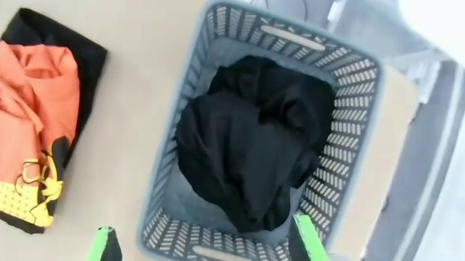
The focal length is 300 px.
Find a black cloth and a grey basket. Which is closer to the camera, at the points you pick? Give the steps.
Black cloth: at (250, 136), depth ≈ 32.1 cm
Grey basket: at (186, 231), depth ≈ 41.8 cm
Depths: 32.1 < 41.8
Answer: black cloth
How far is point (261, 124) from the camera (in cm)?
32.0
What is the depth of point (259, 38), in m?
0.392
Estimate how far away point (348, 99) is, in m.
0.386
